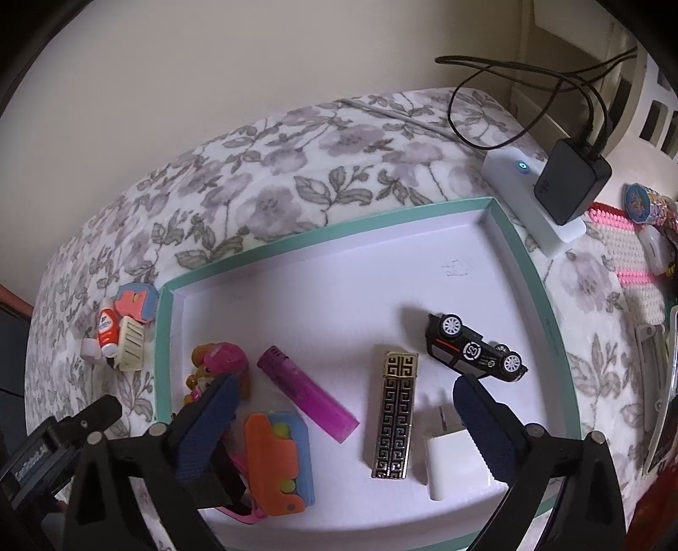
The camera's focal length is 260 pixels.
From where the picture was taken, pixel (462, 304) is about 17 cm away.
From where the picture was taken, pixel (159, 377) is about 17 cm away.
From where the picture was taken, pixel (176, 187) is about 30 cm away.
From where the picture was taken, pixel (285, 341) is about 19 cm away.
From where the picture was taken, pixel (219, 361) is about 15 cm away.
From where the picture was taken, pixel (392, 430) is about 14 cm away.
